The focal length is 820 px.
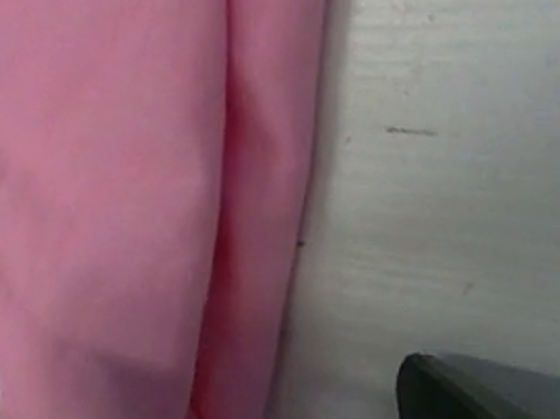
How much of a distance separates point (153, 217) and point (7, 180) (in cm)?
4.6

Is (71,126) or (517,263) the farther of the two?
(71,126)

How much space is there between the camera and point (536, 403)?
0.14 meters

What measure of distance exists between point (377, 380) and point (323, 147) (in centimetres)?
4.6

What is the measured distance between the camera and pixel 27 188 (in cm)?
17.7

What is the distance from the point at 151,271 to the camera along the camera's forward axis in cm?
15.7

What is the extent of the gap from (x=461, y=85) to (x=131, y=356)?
3.19 inches

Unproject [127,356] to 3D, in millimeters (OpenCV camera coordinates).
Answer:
(-31, 30, 162)

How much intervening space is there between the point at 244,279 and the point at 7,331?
63 millimetres

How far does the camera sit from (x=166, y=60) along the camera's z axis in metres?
0.15

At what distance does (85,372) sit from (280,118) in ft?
0.22

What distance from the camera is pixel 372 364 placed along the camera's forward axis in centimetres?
15.6

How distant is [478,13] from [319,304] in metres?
0.06

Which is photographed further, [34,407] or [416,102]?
[34,407]

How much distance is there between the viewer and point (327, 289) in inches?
6.30

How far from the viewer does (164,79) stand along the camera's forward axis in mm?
155

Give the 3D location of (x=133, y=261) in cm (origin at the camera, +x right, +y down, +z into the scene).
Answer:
(-2.9, 1.0, 16.0)

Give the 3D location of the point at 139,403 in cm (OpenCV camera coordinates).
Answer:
(-2.9, 3.9, 16.0)

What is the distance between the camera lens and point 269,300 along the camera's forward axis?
15.9 cm

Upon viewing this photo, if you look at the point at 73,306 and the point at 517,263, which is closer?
the point at 517,263

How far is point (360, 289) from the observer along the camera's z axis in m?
0.16
